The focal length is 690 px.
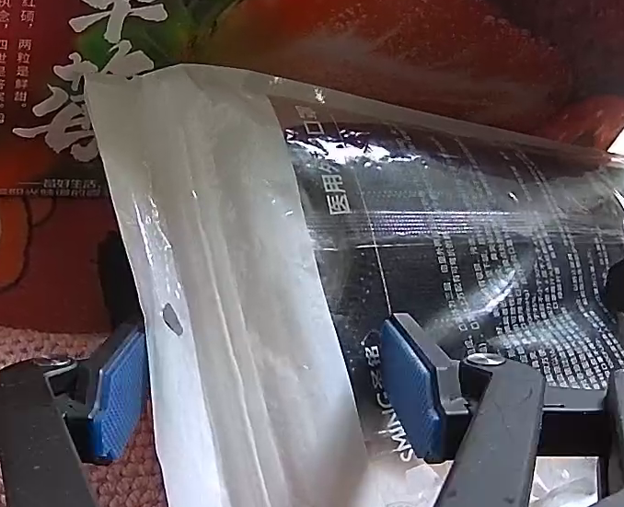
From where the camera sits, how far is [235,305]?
0.155m

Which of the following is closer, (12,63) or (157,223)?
(157,223)

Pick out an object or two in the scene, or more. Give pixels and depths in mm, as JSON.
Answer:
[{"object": "single plastic face-mask pack", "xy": [372, 237], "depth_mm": 176}]

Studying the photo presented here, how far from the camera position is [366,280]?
171mm

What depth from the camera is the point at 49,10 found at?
0.173m

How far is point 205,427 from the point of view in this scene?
0.461ft

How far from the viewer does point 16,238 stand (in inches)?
8.77

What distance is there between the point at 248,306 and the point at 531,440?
0.085m

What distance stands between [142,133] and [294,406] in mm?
79

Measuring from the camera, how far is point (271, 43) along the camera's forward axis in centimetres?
20.7

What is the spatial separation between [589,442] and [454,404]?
0.022m

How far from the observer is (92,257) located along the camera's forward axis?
230 mm

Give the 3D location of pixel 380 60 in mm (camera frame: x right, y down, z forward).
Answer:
(24, -65, 226)

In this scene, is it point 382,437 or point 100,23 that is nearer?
point 382,437

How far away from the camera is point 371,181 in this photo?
0.185 meters

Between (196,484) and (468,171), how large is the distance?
12.3 centimetres

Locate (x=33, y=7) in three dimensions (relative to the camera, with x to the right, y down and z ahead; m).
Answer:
(-0.077, -0.067, 0.170)

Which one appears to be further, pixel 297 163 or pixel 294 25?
pixel 294 25
